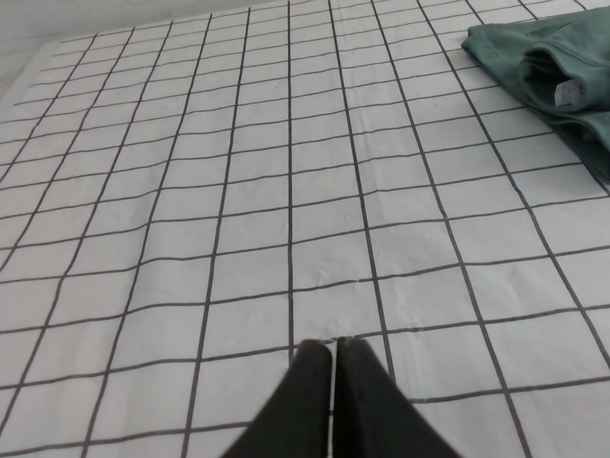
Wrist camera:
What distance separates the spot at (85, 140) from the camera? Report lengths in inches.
About 20.2in

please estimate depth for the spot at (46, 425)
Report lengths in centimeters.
About 27.9cm

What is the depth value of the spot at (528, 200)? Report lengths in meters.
About 0.351m

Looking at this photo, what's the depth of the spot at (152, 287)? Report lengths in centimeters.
About 34.4cm

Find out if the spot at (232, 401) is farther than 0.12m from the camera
Yes

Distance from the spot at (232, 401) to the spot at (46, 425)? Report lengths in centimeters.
About 9.1cm

